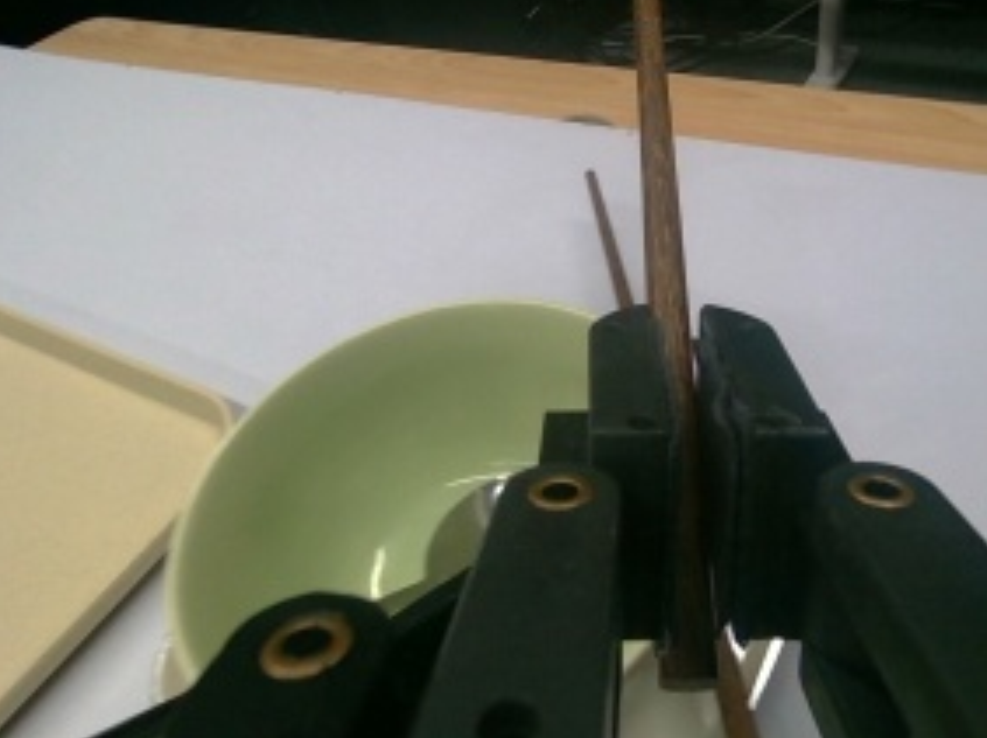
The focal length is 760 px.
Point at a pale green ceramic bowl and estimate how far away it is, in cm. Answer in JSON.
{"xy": [404, 417], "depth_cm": 22.0}
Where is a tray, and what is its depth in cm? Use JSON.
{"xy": [43, 445], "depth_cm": 28.4}
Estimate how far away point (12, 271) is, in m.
0.376
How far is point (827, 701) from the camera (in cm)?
7.2
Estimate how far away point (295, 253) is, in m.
0.358
